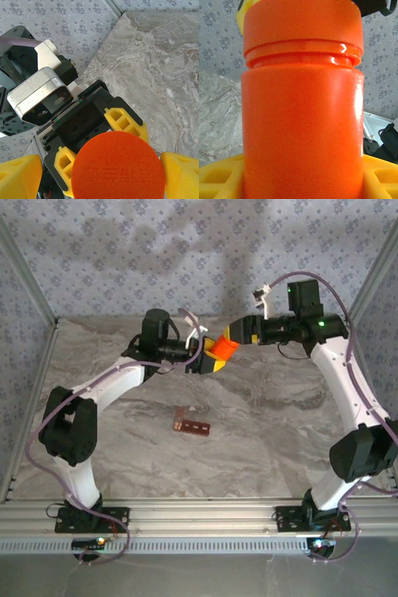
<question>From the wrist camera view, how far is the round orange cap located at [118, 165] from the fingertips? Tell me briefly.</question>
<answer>Estimated at 1.3 centimeters.</answer>
